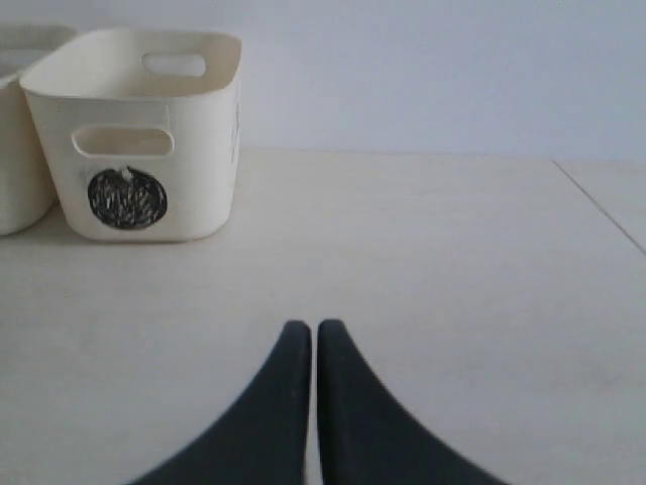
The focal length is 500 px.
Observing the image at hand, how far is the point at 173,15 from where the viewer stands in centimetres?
59.1

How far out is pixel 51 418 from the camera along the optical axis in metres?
0.32

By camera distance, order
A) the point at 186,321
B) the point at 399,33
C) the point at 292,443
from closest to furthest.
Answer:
1. the point at 292,443
2. the point at 186,321
3. the point at 399,33

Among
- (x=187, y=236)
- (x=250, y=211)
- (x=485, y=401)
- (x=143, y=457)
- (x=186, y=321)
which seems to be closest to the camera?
(x=143, y=457)

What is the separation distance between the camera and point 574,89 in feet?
2.12

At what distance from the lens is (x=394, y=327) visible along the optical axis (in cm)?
40.0

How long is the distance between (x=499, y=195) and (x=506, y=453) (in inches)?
13.80

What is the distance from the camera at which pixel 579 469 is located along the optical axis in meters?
0.30

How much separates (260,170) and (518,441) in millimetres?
420

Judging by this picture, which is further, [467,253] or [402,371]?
[467,253]

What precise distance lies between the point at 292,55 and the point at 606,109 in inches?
16.45

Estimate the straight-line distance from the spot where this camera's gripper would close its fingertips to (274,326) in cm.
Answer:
28.1

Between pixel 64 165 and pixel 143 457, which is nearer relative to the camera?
pixel 143 457

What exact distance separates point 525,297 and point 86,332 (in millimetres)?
362

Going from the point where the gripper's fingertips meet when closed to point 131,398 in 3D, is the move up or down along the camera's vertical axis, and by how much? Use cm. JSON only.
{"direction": "down", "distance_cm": 8.6}

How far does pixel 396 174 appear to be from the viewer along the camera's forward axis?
25.07 inches

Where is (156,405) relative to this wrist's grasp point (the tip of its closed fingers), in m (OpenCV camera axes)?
(-0.107, 0.089, 0.209)

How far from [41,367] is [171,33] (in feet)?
1.34

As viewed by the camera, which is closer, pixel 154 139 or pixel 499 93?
pixel 154 139

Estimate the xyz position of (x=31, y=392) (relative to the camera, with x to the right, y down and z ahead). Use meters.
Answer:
(-0.192, 0.113, 0.333)

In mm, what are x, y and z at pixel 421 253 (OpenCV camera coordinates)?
(98, 31, 490)

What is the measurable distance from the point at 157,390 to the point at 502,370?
0.24 m

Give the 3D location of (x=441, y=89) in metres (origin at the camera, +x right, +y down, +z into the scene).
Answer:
(0.155, -0.170, 0.644)

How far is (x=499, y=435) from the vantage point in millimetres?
322

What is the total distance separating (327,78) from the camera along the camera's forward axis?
0.63m

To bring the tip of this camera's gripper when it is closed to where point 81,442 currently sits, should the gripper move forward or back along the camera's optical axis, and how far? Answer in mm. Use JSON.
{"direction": "forward", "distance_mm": 185}

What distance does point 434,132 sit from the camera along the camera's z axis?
0.68 m
